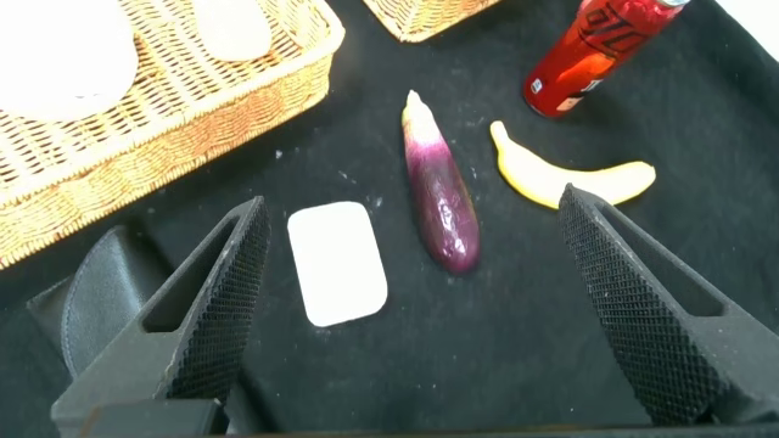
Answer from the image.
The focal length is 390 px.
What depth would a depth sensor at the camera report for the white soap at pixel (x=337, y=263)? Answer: 11.1 in
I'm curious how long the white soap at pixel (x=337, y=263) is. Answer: 3.4 in
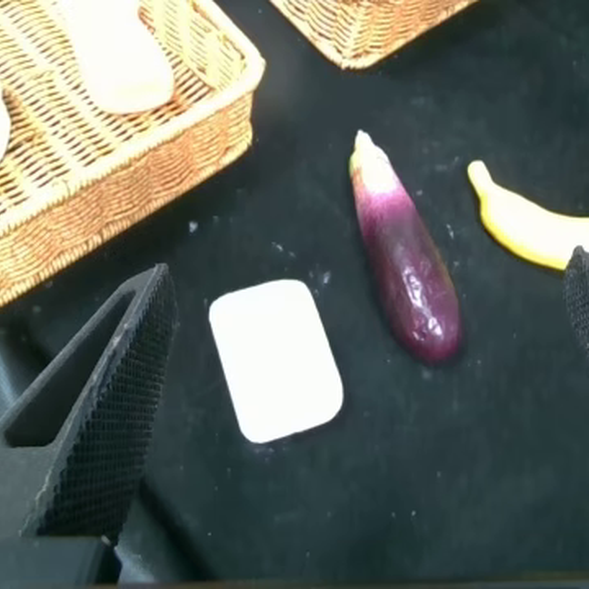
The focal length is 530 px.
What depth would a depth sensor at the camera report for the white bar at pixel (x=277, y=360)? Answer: 11.5 in
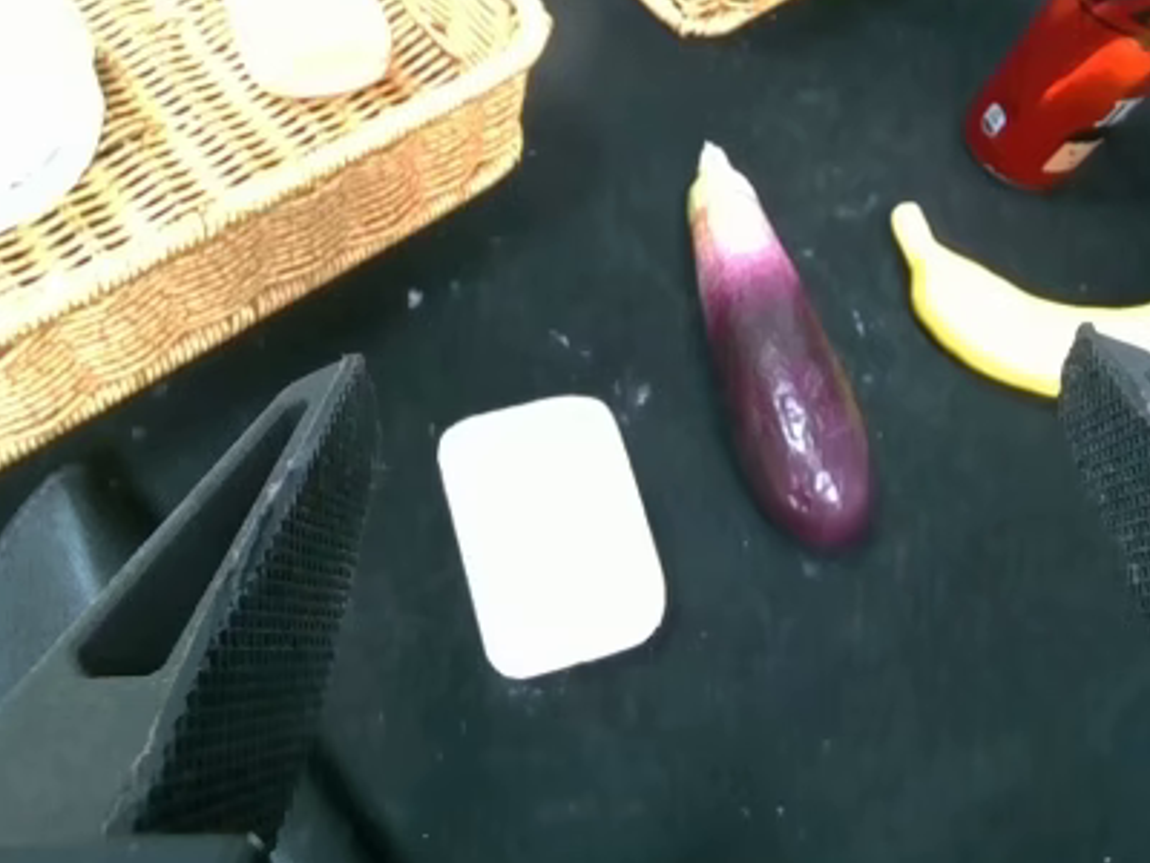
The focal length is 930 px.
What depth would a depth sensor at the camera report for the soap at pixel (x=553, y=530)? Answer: 11.7 in
